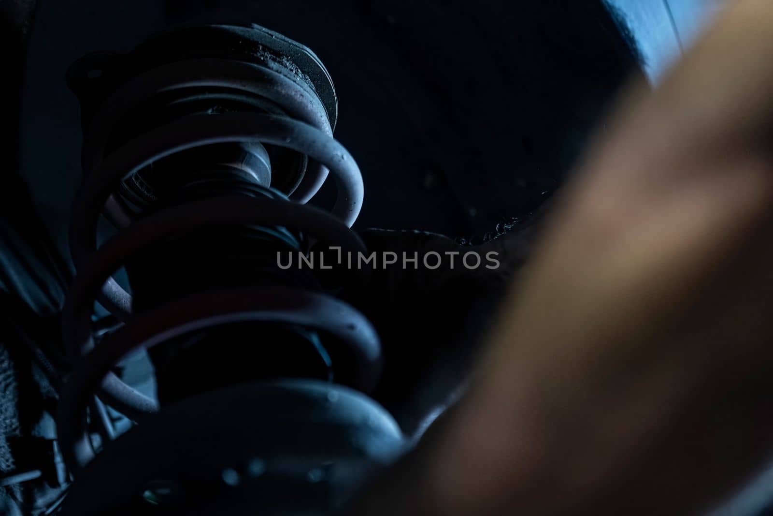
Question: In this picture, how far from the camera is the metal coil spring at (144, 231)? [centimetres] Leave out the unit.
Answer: 39.1

